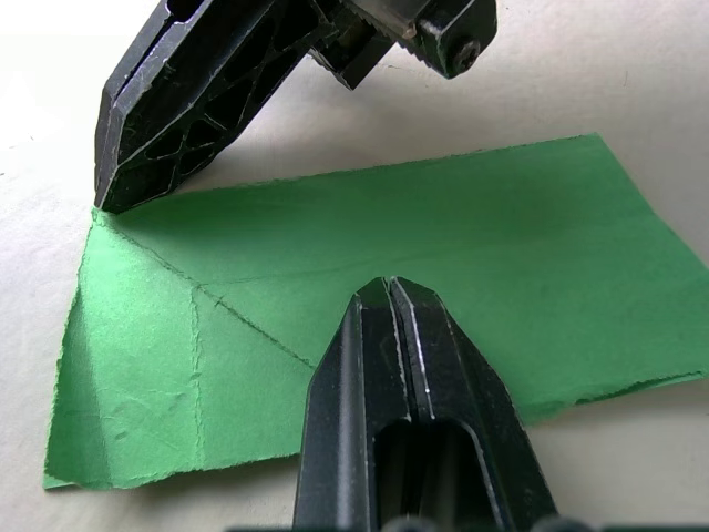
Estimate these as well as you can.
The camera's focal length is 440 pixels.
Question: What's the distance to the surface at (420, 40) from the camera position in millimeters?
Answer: The camera is separated from the surface at (420, 40) by 91 mm.

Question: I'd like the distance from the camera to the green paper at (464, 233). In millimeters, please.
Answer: The picture puts the green paper at (464, 233) at a depth of 112 mm.

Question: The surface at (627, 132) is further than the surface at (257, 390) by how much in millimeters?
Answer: Taking the surface at (257, 390) as the reference, the surface at (627, 132) is farther away by 39 mm.

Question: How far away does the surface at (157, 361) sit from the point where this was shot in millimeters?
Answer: The range from the camera to the surface at (157, 361) is 95 mm.

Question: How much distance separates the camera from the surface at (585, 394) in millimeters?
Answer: Seen from the camera, the surface at (585, 394) lies at a depth of 91 mm.

